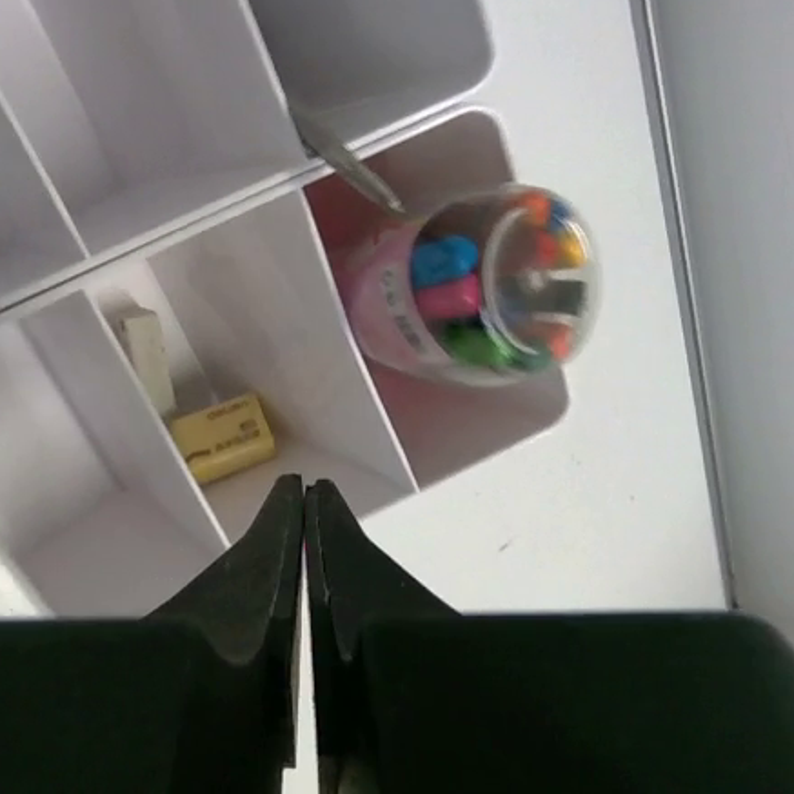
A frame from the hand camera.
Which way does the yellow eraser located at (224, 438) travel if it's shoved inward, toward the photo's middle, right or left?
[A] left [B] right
[B]
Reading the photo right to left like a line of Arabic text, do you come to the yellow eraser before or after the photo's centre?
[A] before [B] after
[B]
